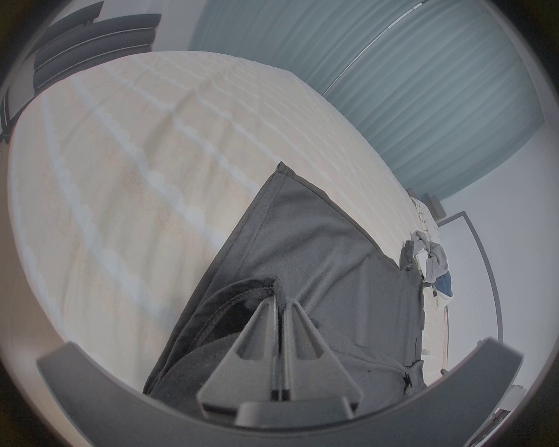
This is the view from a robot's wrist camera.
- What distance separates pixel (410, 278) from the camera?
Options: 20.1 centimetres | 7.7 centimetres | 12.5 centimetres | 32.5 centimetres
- 32.5 centimetres
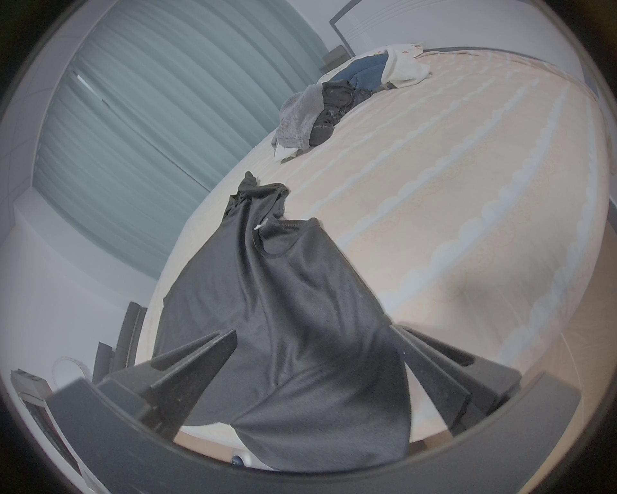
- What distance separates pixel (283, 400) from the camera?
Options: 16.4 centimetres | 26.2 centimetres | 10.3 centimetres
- 10.3 centimetres
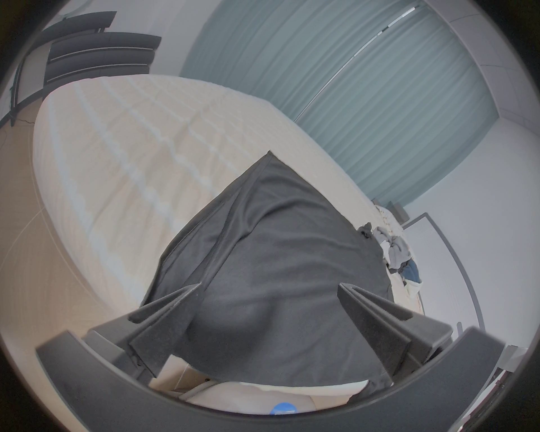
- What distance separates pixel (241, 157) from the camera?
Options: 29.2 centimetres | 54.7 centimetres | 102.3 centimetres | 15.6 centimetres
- 29.2 centimetres
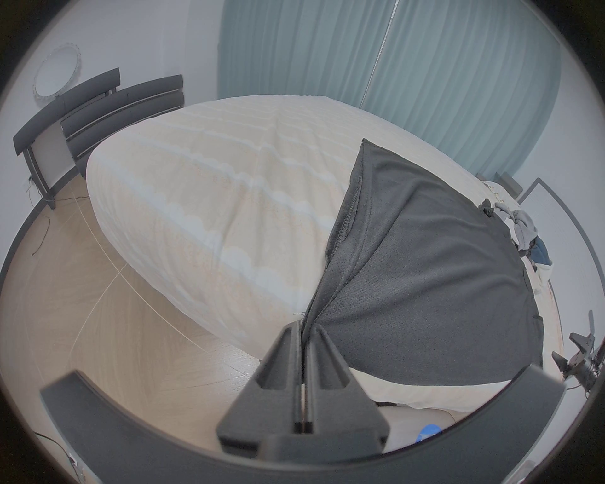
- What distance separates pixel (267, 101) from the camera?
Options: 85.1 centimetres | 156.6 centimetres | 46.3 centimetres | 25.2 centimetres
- 46.3 centimetres
